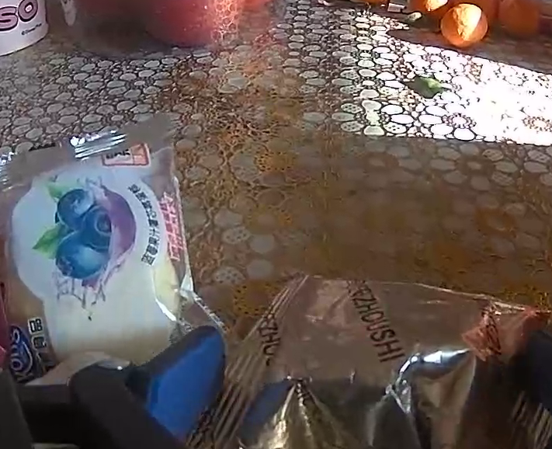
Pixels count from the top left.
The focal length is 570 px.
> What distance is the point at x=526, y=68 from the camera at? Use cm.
Estimated at 36.5 cm.
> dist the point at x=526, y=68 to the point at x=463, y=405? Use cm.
approx 31.7 cm
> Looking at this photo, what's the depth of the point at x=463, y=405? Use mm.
119 mm from the camera.
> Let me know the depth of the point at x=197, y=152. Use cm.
It's 28.9 cm away.
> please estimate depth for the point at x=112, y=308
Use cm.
Its depth is about 16.2 cm.
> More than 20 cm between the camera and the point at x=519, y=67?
Yes
